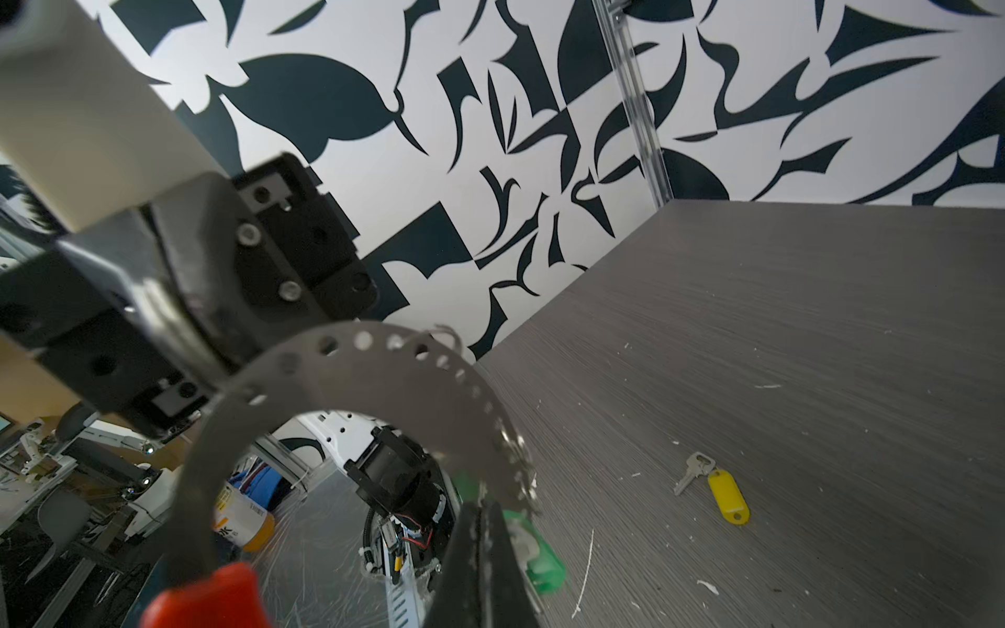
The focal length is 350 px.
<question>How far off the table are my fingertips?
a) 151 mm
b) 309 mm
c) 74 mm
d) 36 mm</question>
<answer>b) 309 mm</answer>
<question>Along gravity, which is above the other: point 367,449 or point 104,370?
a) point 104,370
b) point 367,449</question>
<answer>a) point 104,370</answer>
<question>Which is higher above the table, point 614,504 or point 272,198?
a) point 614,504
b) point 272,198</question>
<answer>b) point 272,198</answer>
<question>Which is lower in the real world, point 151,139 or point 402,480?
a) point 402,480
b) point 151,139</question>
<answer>a) point 402,480</answer>
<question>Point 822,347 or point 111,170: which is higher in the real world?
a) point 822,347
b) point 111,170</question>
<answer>b) point 111,170</answer>
